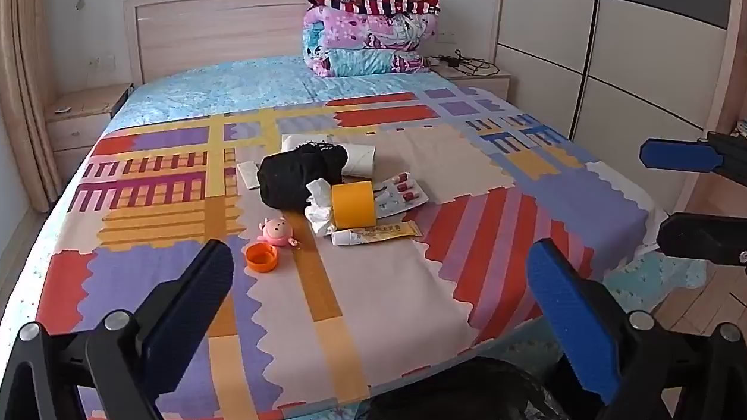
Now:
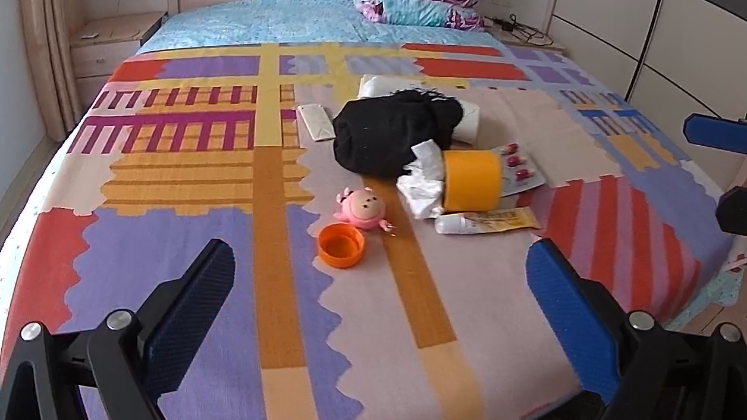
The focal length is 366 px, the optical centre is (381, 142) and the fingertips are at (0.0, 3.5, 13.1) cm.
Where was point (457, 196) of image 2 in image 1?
[341, 217]
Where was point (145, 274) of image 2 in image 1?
[133, 287]
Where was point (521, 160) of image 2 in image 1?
[409, 186]
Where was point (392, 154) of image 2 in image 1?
[296, 192]
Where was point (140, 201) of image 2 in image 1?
[126, 241]
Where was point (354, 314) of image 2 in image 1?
[270, 301]
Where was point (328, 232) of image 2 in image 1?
[252, 249]
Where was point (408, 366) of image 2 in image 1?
[306, 333]
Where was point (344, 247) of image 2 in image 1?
[264, 258]
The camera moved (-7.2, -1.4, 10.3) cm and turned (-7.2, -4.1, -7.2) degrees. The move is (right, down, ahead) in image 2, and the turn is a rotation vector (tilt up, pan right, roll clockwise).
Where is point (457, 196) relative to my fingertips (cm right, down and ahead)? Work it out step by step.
Same point in image 1: (341, 217)
Lens distortion: small
Without the rotation = (341, 217) rotated by (7.2, 4.1, 7.2) degrees = (362, 166)
Disparity in x = 362 - 457 = -95 px
Pixels from centre = 362 - 381 = -19 px
Depth = (focal length * move right - pixels from centre * move ahead) / disparity = (366 * (-7.2) - (-19) * 10.3) / (-95) = (-2635.2 - (-195.7)) / (-95) = -2439.5 / (-95) = 25.7 cm
Right of the camera ~ 5.5 cm
Down from the camera ~ 3.9 cm
From the fingertips = (right, down, depth) - fingertips = (5.5, 3.9, 25.7) - (0.0, 3.5, 13.1) = (5.5, 0.4, 12.6) cm
If I closed now, would that point be between the fingertips? no
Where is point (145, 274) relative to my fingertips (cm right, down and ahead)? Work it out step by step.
Same point in image 1: (133, 287)
Lens distortion: too large to triangulate
Estimated depth ~ 18.7 cm
Right of the camera ~ -15.1 cm
Down from the camera ~ 8.4 cm
From the fingertips = (right, down, depth) - fingertips = (-15.1, 8.4, 18.7) - (0.0, 3.5, 13.1) = (-15.1, 4.9, 5.6) cm
If I closed now, would that point be between the fingertips? no
